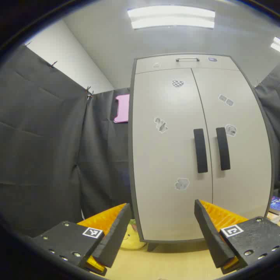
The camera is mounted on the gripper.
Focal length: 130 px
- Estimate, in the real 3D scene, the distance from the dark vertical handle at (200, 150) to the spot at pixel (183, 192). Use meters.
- The real-world distance between the dark vertical handle at (200, 150) and the spot at pixel (183, 192) is approximately 0.17 meters.
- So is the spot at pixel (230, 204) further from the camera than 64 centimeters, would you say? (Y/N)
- N
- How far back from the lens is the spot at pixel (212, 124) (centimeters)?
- In this image, the depth of the spot at pixel (212, 124) is roughly 39 centimeters.
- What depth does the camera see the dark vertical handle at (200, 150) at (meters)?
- The z-distance from the camera to the dark vertical handle at (200, 150) is 0.35 meters.
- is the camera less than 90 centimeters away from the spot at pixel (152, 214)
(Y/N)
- Y
